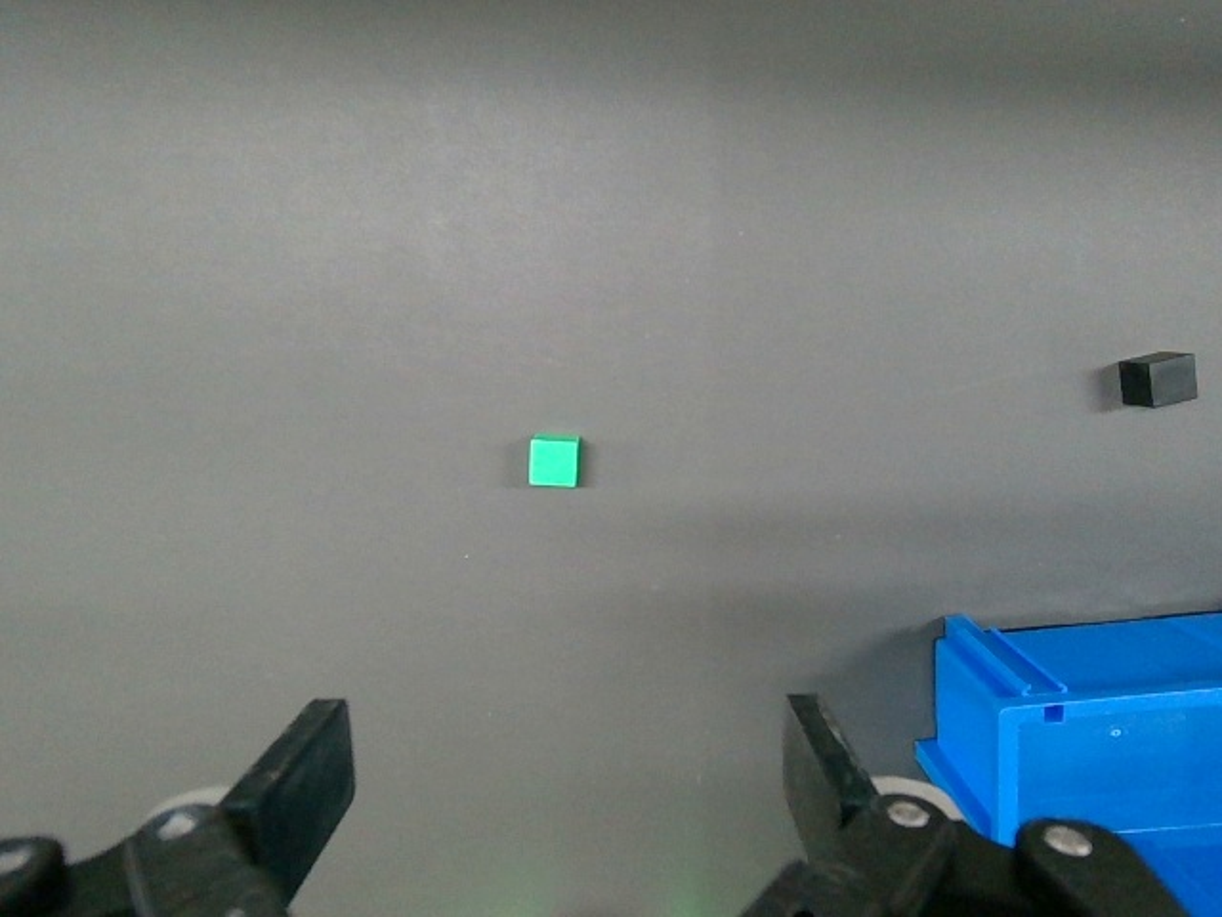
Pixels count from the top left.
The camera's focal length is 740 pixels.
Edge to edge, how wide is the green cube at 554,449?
approximately 3.9 cm

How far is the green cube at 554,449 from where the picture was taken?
approximately 57.8 cm

